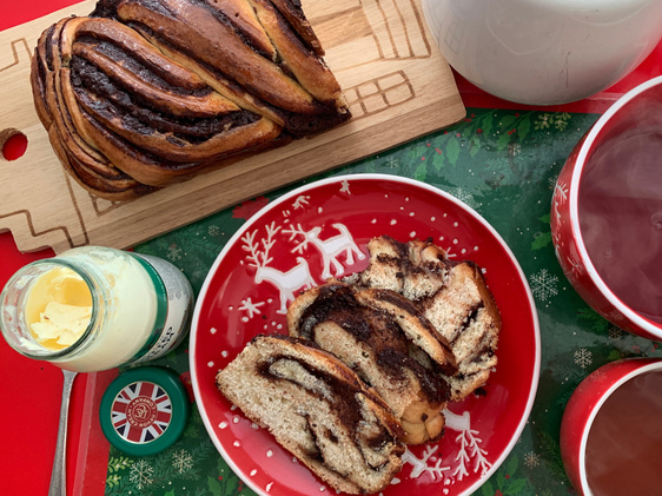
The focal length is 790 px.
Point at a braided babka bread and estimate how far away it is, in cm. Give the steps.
Position in the image: (183, 73)
Endpoints: (41, 120), (310, 31)
Size in the image = √((310 − 41)² + (120 − 31)²) = 283 px
Physical size ≈ 16.0 cm
Distance from the camera = focal length × physical size / size in the image = 790 × 16.0 / 283 = 44.7 cm
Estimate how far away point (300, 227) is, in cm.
49.0
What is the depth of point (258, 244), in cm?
48.5
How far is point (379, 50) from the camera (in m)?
0.506
